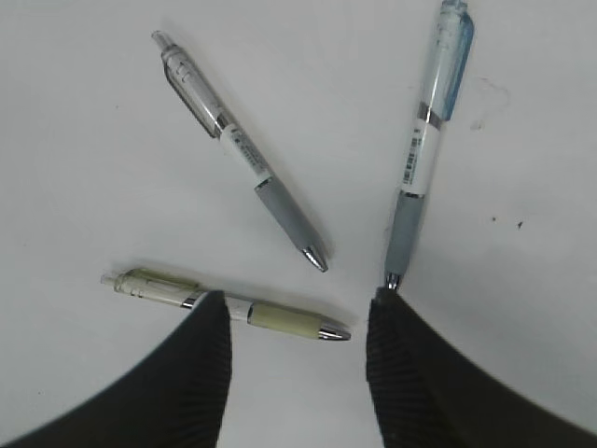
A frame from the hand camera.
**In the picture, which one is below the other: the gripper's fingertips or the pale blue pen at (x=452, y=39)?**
the gripper's fingertips

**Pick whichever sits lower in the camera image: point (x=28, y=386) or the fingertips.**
point (x=28, y=386)

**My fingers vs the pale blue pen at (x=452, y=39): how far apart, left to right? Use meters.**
right 0.069

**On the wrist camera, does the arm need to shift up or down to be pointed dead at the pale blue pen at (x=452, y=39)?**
up

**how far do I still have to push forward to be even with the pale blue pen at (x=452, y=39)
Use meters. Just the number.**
0.106

